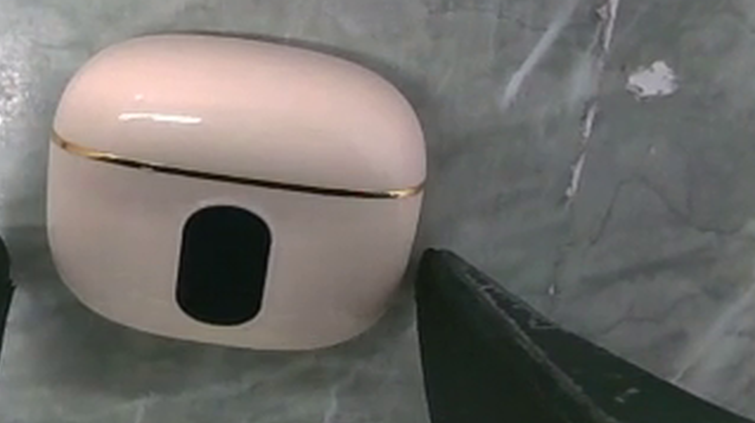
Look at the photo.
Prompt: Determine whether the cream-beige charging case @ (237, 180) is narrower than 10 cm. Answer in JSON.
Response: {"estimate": true}

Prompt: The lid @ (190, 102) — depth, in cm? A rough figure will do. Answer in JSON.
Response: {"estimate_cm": 12}

